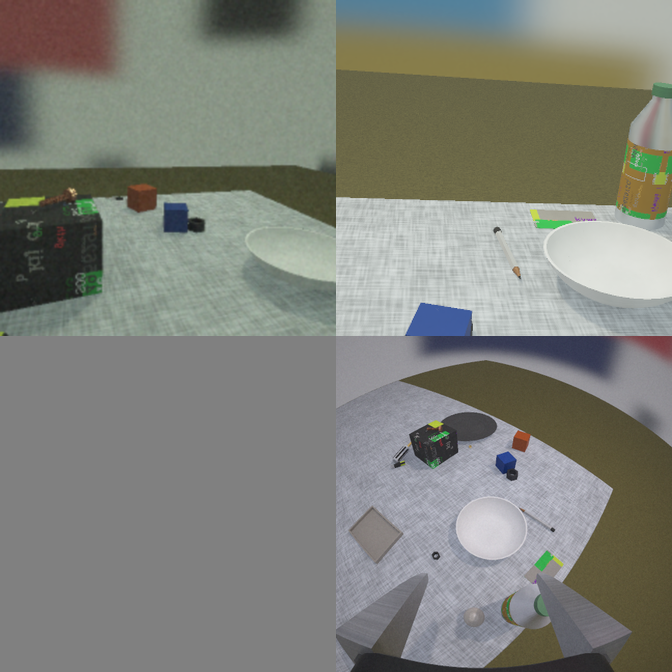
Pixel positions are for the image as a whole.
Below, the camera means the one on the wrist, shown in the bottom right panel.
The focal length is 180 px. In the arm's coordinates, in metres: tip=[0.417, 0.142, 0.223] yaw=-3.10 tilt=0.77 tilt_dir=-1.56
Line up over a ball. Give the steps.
Ball: at (474, 617)
Going straight down, the gripper lands at: (480, 598)
Gap right in the picture ≈ -0.010 m
Gap up in the picture ≈ -0.039 m
Picture right, in the arm's axes = (cos(yaw), sin(yaw)) = (cos(-3.10), sin(-3.10)) = (-0.999, -0.042)
Picture up, in the arm's axes = (-sin(yaw), cos(yaw)) = (0.042, -0.999)
Move = gap right × picture right + gap up × picture up = -0.010 × (-0.999, -0.042) + (-0.039) × (0.042, -0.999) = (0.008, 0.039) m
Goal = tip + move = (0.417, 0.142) + (0.008, 0.039) = (0.425, 0.181) m
Distance to move = √(0.008² + 0.039²) = 0.040 m
Lined up to begin with (within 0.02 m)? 0.040 ≥ 0.02, so no
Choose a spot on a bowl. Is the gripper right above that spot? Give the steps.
Bowl: at (491, 527)
Going straight down, the gripper lands at: (480, 598)
Gap right in the picture ≈ 0.029 m
Gap up in the picture ≈ 0.163 m
Picture right, in the arm's axes = (cos(yaw), sin(yaw)) = (cos(-3.10), sin(-3.10)) = (-0.999, -0.042)
Picture up, in the arm's axes = (-sin(yaw), cos(yaw)) = (0.042, -0.999)
Move = gap right × picture right + gap up × picture up = 0.029 × (-0.999, -0.042) + 0.163 × (0.042, -0.999) = (-0.022, -0.164) m
Goal = tip + move = (0.417, 0.142) + (-0.022, -0.164) = (0.395, -0.022) m
Distance to move = √((-0.022)² + (-0.164)²) = 0.165 m
Lined up (within 0.02 m)? 0.165 ≥ 0.02, so no
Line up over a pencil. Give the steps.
Pencil: at (538, 520)
Going straight down, the gripper lands at: (480, 598)
Gap right in the picture ≈ 0.145 m
Gap up in the picture ≈ 0.180 m
Picture right, in the arm's axes = (cos(yaw), sin(yaw)) = (cos(-3.10), sin(-3.10)) = (-0.999, -0.042)
Picture up, in the arm's axes = (-sin(yaw), cos(yaw)) = (0.042, -0.999)
Move = gap right × picture right + gap up × picture up = 0.145 × (-0.999, -0.042) + 0.180 × (0.042, -0.999) = (-0.137, -0.186) m
Goal = tip + move = (0.417, 0.142) + (-0.137, -0.186) = (0.280, -0.044) m
Distance to move = √((-0.137)² + (-0.186)²) = 0.231 m
Lined up to begin with (within 0.02 m)? 0.231 ≥ 0.02, so no
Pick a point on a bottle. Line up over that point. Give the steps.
Bottle: at (525, 608)
Going straight down, the gripper lands at: (480, 598)
Gap right in the picture ≈ 0.055 m
Gap up in the picture ≈ -0.028 m
Picture right, in the arm's axes = (cos(yaw), sin(yaw)) = (cos(-3.10), sin(-3.10)) = (-0.999, -0.042)
Picture up, in the arm's axes = (-sin(yaw), cos(yaw)) = (0.042, -0.999)
Move = gap right × picture right + gap up × picture up = 0.055 × (-0.999, -0.042) + (-0.028) × (0.042, -0.999) = (-0.056, 0.026) m
Goal = tip + move = (0.417, 0.142) + (-0.056, 0.026) = (0.361, 0.168) m
Distance to move = √((-0.056)² + 0.026²) = 0.062 m
Lined up to begin with (within 0.02 m)? 0.062 ≥ 0.02, so no
